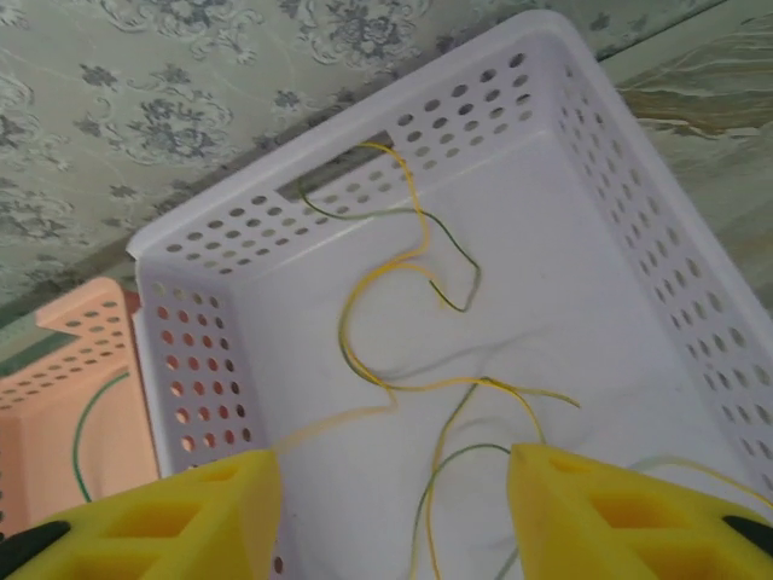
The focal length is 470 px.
whats the distance to the pink basket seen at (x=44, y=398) from the gripper fingers
(1) 0.044m
(2) 0.090m
(3) 0.372m
(4) 0.183m
=> 3
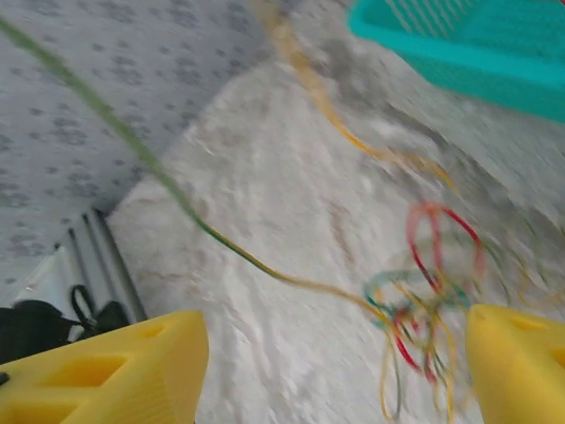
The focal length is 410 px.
whats the distance to the teal basket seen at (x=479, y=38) from the gripper fingers
(1) 0.705m
(2) 0.382m
=> 2
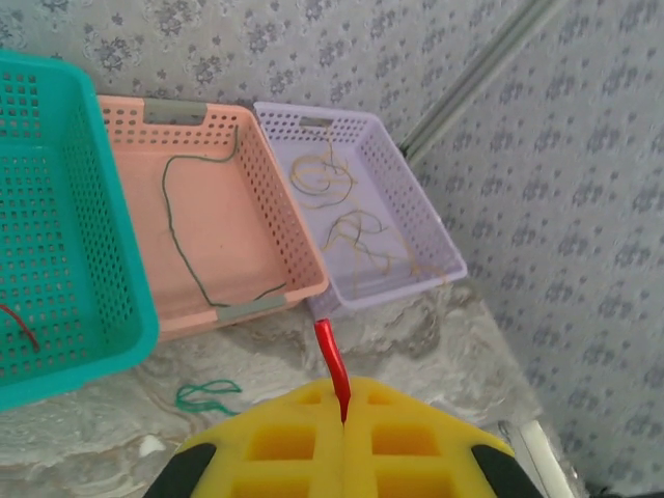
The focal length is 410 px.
whats the distance to the teal basket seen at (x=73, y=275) from the gripper fingers
(1) 0.433m
(2) 1.666m
(3) 0.679m
(4) 1.063m
=> 1
